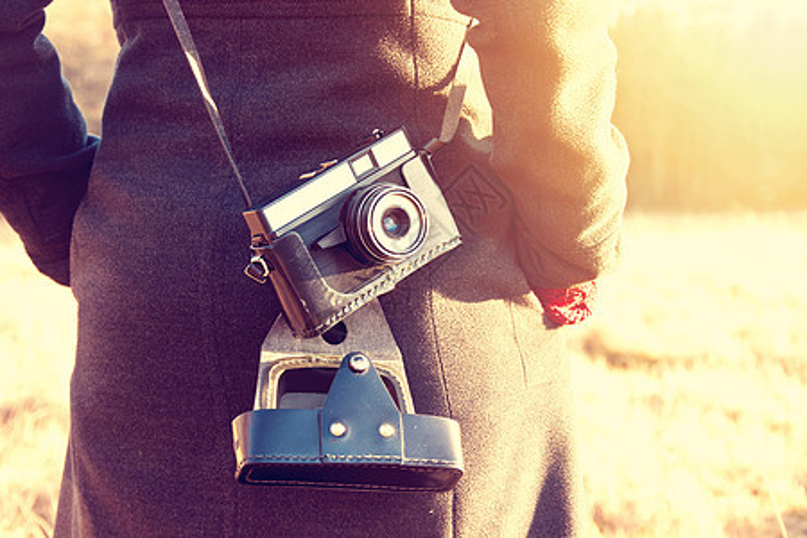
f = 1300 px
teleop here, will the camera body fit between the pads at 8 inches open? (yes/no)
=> Yes
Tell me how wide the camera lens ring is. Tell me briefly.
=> 2.1 inches, roughly.
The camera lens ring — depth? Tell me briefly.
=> About 33.3 inches from the camera.
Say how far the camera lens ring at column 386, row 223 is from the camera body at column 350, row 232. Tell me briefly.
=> My estimate is 1.0 inches.
